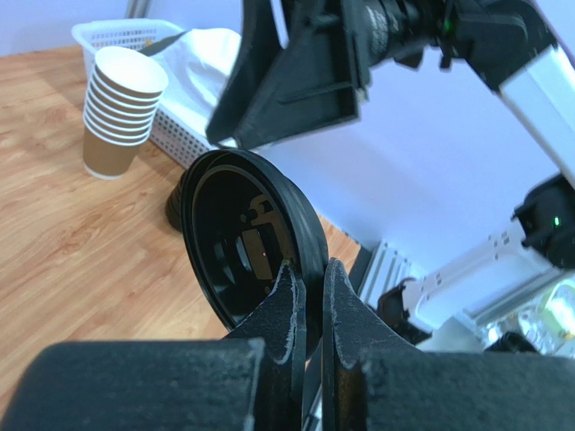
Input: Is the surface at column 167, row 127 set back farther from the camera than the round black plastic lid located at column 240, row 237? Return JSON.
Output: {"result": true}
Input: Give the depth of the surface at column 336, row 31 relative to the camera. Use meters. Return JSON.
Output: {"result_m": 0.242}
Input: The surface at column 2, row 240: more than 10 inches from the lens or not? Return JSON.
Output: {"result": true}
